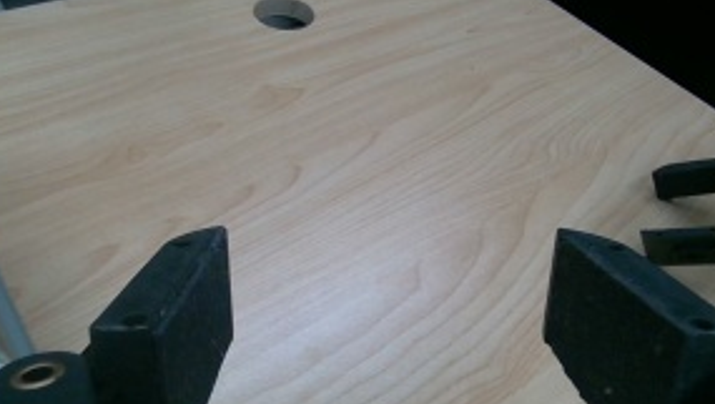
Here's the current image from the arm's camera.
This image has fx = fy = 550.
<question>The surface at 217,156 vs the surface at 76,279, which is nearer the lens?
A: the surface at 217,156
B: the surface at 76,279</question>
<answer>B</answer>
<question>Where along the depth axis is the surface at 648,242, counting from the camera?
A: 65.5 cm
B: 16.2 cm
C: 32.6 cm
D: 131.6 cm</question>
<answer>C</answer>
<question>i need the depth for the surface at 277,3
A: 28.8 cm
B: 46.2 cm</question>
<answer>B</answer>
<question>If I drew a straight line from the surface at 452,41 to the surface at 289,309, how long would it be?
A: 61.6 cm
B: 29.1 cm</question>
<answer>B</answer>
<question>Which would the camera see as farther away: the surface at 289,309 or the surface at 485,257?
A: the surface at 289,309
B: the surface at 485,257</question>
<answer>B</answer>
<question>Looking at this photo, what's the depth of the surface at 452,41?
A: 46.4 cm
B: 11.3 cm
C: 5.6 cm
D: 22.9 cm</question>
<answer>A</answer>
